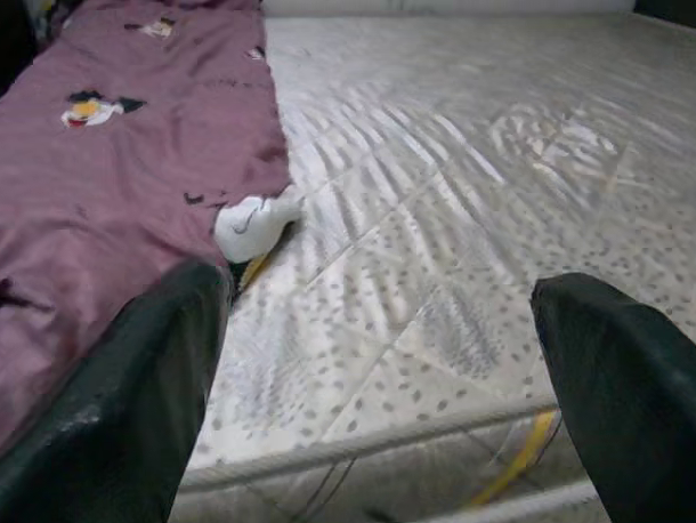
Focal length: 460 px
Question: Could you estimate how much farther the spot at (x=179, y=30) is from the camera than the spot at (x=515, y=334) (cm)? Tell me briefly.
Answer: 65.9 centimetres behind.

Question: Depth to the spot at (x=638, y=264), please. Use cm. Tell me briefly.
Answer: Roughly 45.8 centimetres from the viewpoint.

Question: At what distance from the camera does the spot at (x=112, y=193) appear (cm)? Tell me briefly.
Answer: Roughly 49.8 centimetres from the viewpoint.

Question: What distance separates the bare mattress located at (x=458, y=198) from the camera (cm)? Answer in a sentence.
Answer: It's 55.3 centimetres away.

